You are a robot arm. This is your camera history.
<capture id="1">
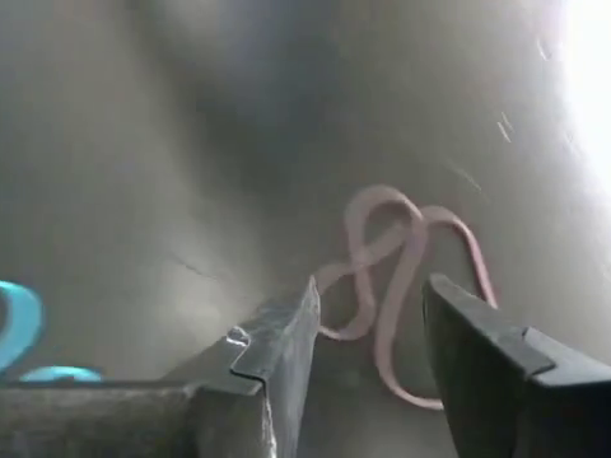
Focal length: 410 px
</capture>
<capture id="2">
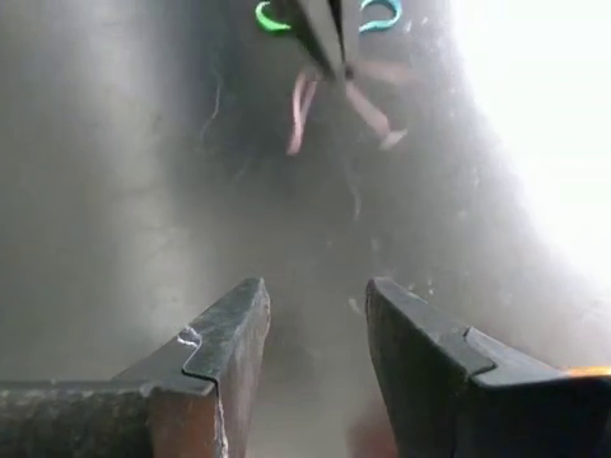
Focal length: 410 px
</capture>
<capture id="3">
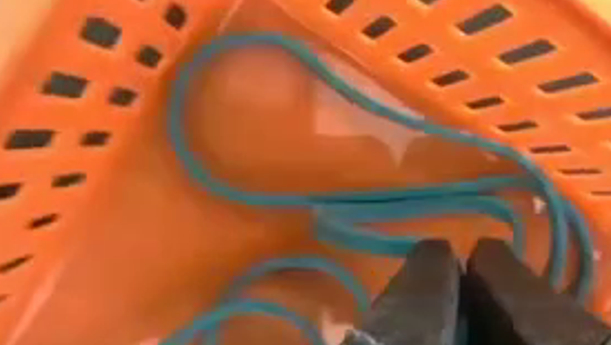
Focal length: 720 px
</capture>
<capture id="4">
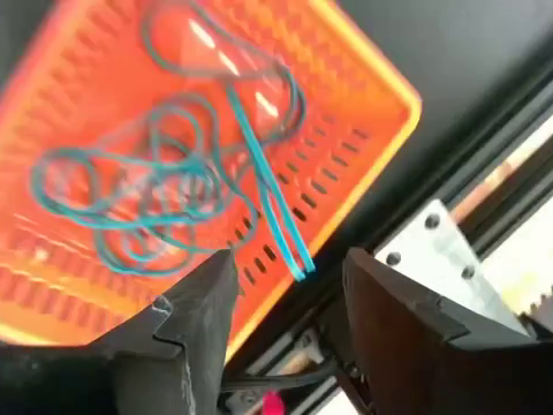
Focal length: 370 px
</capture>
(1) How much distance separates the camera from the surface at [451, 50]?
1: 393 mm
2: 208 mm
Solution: 2
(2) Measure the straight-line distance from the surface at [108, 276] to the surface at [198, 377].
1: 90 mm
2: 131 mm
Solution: 2
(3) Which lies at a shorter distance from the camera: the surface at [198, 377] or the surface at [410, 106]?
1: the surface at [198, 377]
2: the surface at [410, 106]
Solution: 1
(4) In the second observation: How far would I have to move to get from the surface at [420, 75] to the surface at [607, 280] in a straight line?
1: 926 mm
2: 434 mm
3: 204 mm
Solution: 3
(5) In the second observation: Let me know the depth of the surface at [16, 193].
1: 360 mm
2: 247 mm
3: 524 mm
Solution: 2
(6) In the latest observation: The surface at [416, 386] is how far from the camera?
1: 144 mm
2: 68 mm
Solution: 2
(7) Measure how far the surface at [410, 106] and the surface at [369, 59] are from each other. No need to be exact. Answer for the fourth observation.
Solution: 25 mm
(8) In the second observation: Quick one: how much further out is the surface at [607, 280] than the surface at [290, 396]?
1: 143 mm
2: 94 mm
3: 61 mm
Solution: 3
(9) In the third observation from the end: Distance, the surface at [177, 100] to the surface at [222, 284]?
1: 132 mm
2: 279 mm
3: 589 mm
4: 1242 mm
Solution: 1
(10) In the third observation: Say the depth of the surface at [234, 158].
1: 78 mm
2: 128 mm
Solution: 2
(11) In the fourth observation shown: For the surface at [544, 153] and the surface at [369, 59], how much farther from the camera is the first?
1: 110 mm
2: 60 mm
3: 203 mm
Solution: 1
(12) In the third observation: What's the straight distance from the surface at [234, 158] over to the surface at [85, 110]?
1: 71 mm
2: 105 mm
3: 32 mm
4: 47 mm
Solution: 3
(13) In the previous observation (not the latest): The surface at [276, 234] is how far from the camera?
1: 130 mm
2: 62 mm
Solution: 1
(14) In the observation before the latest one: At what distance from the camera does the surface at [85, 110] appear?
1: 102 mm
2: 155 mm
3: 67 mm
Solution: 1
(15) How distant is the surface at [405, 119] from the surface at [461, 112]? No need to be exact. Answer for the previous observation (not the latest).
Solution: 10 mm
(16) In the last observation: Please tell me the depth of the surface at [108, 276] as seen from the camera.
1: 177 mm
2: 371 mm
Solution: 1
